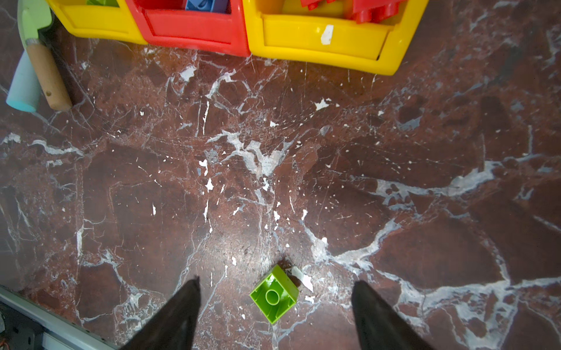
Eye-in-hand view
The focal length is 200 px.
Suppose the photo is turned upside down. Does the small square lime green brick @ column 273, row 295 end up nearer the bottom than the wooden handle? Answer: No.
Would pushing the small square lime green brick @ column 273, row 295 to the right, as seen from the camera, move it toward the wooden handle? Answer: No.
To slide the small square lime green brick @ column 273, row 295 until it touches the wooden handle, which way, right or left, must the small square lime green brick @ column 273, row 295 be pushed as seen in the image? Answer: Left.
